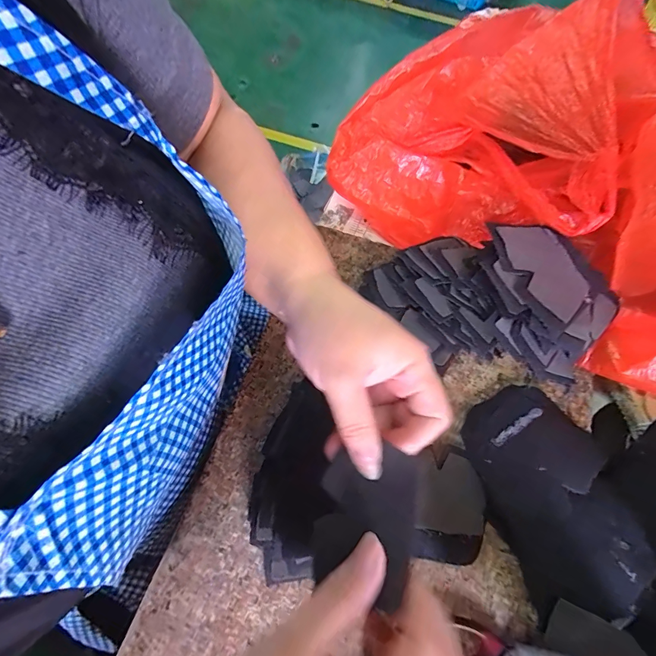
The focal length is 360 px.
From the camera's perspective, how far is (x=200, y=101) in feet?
0.828

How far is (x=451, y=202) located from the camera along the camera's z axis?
37.3 cm

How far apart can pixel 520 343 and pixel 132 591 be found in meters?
0.416

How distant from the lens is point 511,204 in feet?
1.149

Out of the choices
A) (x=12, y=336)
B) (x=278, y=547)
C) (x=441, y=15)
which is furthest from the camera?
(x=441, y=15)

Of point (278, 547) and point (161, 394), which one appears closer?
point (161, 394)

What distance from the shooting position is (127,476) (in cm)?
16.1

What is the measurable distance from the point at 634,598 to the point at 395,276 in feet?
0.948

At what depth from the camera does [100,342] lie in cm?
15.2

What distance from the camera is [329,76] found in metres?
1.735

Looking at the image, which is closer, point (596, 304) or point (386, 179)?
point (596, 304)

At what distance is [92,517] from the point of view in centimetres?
15.2

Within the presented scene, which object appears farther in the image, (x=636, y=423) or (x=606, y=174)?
(x=636, y=423)

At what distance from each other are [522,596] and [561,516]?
6.4cm

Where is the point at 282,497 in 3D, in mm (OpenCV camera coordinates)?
(-32, 119, 257)

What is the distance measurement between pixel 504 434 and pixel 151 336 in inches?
10.55

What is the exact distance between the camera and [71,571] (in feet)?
0.477

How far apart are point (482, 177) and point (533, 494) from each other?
291 mm

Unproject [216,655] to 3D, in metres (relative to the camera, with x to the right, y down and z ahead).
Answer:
(-0.076, 0.223, 0.249)

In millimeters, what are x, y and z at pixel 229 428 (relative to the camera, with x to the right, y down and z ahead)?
(-83, 84, 305)

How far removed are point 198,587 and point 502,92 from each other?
453 mm

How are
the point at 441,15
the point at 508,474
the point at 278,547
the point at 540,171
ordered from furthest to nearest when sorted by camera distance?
the point at 441,15 → the point at 540,171 → the point at 508,474 → the point at 278,547

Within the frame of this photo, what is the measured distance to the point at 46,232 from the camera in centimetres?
14.5
